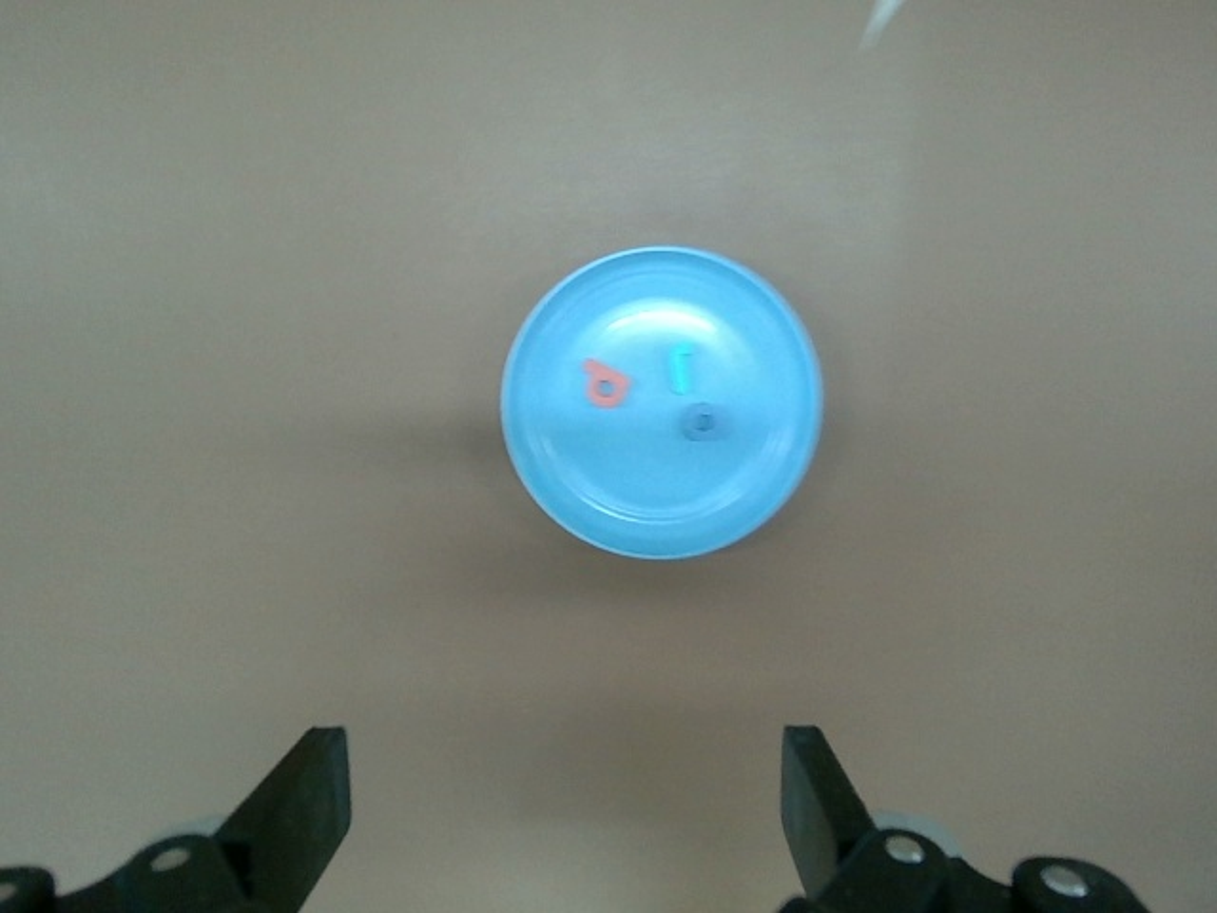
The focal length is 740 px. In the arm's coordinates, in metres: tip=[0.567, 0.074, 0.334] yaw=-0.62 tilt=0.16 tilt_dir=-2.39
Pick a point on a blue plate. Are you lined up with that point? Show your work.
Blue plate: at (666, 390)
Spot straight below the gripper: (614, 437)
Gap right in the picture: about 0.033 m
Gap up in the picture: about 0.029 m
Picture right, in the arm's axes = (cos(yaw), sin(yaw)) = (cos(-0.62), sin(-0.62)) = (0.814, -0.581)
Picture up, in the arm's axes = (-sin(yaw), cos(yaw)) = (0.581, 0.814)
Move = gap right * picture right + gap up * picture up = 0.033 * (0.814, -0.581) + 0.029 * (0.581, 0.814) = (0.044, 0.004) m
New position = tip + move = (0.567, 0.074) + (0.044, 0.004) = (0.611, 0.078) m
Distance to move = sqrt(0.044^2 + 0.004^2) = 0.044 m
Lined up (within 0.02 m)? 0.044 >= 0.02, so no
